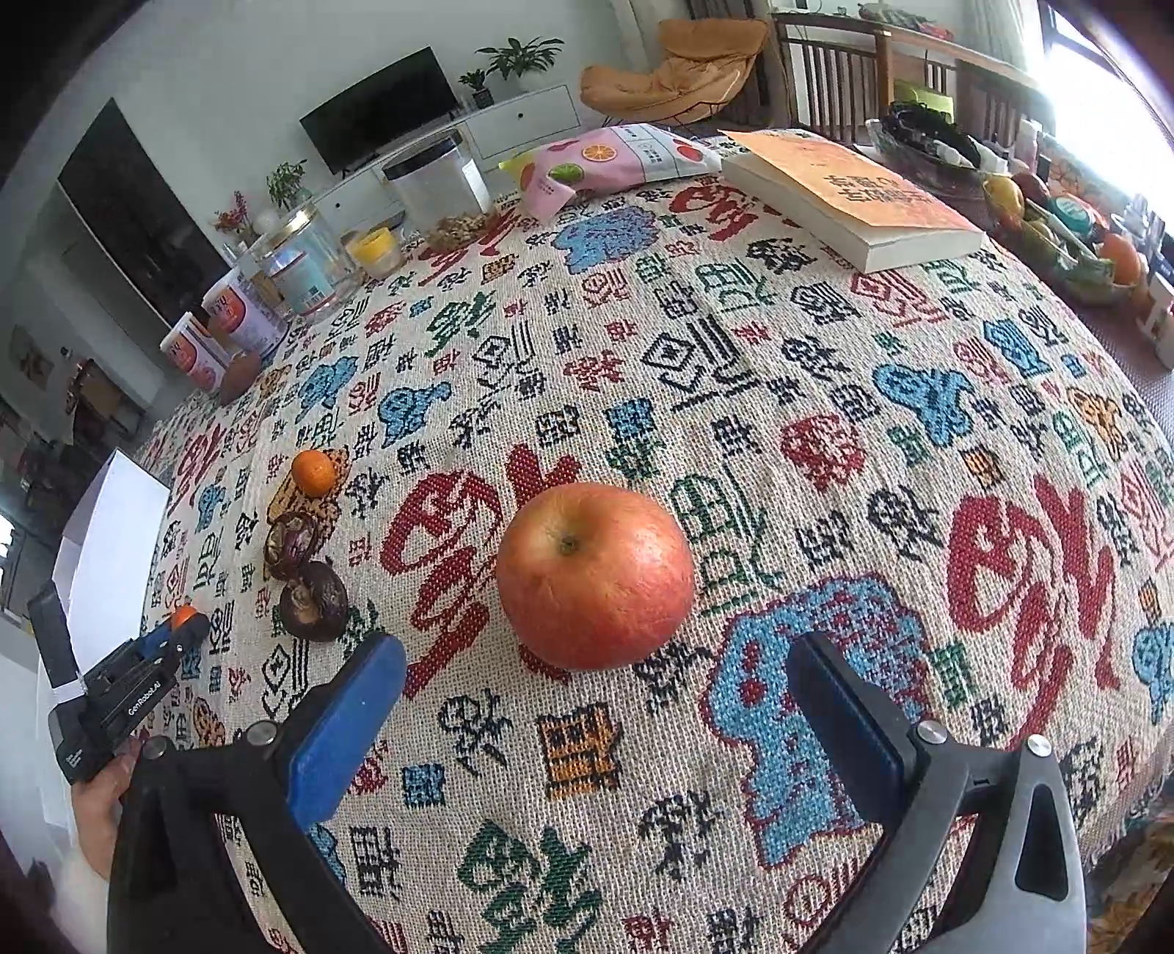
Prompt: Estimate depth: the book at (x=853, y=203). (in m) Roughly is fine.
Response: approximately 0.22 m

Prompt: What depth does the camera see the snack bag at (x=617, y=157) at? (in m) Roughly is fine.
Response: approximately 0.33 m

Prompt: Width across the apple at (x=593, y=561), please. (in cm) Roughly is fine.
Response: approximately 6 cm

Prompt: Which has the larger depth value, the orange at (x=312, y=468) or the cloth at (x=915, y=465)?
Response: the orange

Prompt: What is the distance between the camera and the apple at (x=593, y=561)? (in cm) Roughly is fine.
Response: approximately 13 cm

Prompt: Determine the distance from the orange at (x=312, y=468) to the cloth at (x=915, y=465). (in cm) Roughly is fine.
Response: approximately 33 cm

